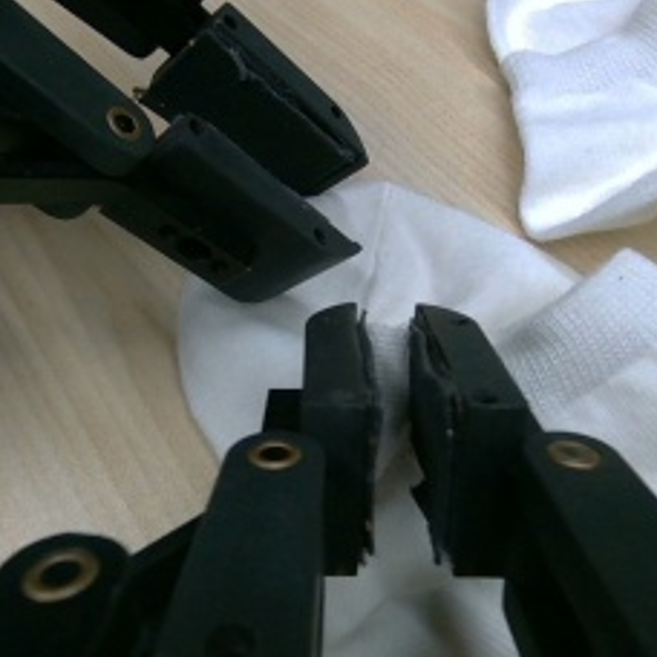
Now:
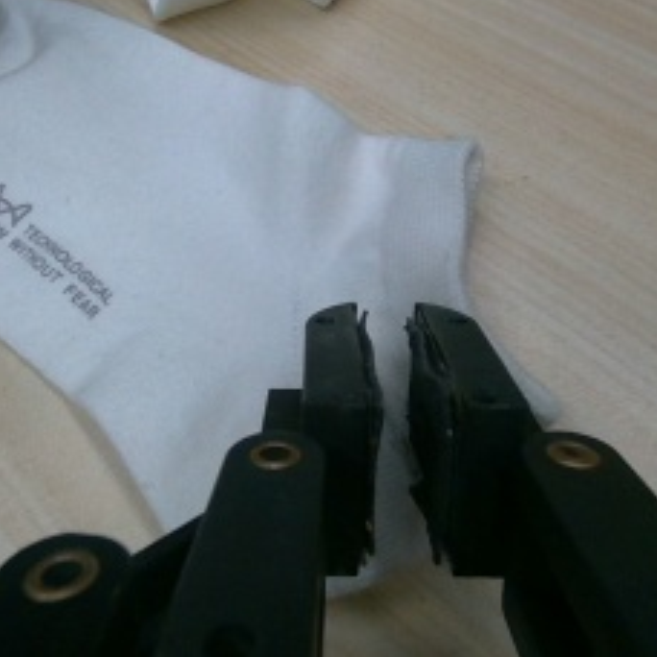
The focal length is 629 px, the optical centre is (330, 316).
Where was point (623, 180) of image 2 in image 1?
out of view
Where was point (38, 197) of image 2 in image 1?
hidden
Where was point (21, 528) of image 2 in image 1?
out of view
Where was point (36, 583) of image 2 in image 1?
on the gripper
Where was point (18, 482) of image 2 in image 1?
out of view
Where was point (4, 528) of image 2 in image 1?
out of view
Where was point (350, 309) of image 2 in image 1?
on the gripper
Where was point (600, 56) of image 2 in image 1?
out of view
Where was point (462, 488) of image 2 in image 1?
on the gripper
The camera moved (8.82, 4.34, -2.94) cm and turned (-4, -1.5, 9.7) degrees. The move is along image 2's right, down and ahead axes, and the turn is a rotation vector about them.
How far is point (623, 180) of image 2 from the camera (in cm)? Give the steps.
In image 1: out of view, so can't triangulate
Estimated depth ≈ 13.1 cm
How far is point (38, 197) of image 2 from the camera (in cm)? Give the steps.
In image 1: hidden, so can't triangulate
Estimated depth ≈ 14.1 cm
